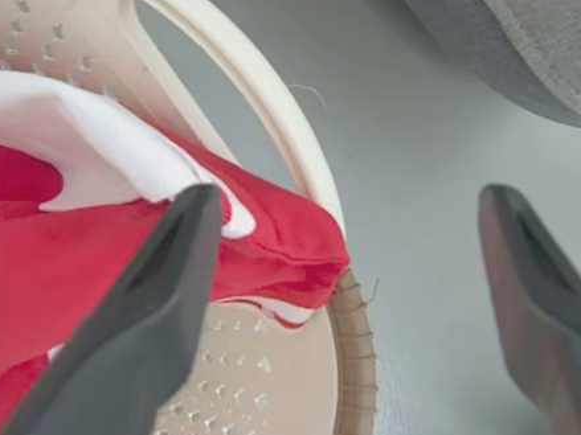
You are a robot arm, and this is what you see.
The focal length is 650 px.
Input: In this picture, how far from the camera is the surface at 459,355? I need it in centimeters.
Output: 42.0 centimeters.
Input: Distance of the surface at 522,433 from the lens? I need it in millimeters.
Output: 437 millimeters.
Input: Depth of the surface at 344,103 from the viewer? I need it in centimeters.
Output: 39.4 centimeters.
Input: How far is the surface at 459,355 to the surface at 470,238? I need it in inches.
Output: 3.0 inches.
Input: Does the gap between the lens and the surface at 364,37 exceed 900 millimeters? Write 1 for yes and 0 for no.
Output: 0
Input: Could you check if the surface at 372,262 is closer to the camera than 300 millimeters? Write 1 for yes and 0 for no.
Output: 0
